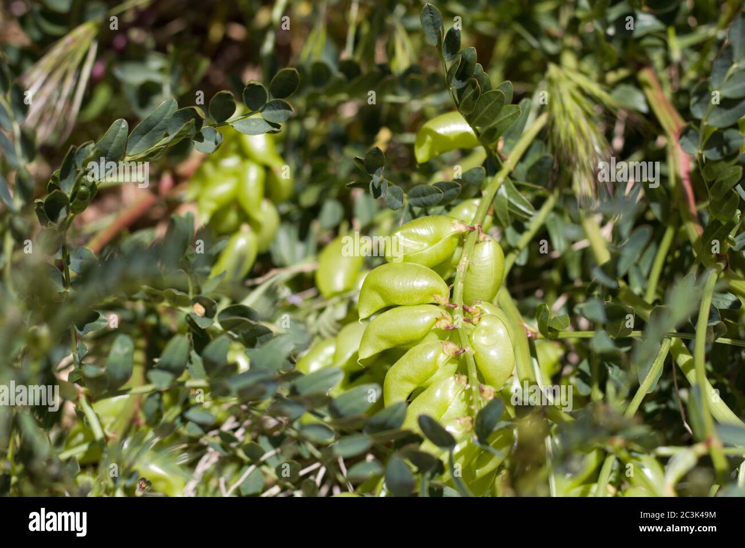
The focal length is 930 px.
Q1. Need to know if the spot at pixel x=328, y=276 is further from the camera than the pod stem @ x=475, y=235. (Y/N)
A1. Y

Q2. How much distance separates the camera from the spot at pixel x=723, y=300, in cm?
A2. 28.6

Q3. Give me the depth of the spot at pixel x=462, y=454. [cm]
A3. 26.7

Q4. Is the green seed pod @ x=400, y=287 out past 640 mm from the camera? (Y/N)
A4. N

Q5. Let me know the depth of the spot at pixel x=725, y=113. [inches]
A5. 11.8

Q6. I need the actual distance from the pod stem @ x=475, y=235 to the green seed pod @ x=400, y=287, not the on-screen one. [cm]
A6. 2.8

